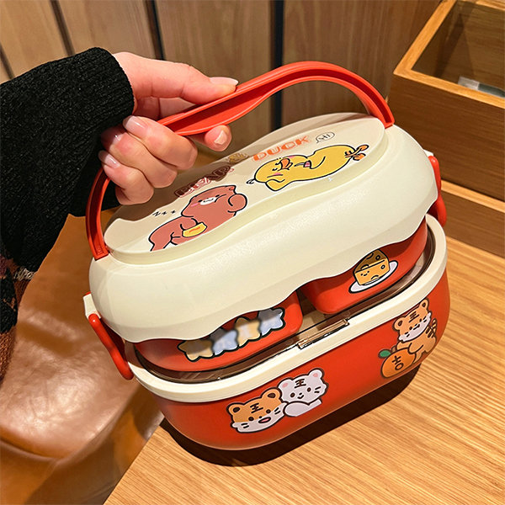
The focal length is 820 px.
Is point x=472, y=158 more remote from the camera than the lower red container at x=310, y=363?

Yep.

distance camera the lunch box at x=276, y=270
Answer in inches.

Roughly 16.6 inches.

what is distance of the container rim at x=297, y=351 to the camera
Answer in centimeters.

Roughly 44.6 centimeters.

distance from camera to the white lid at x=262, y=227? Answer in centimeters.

Roughly 42.6 centimeters.

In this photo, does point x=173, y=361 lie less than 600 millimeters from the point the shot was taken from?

Yep.

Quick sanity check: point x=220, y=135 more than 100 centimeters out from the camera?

Nope.

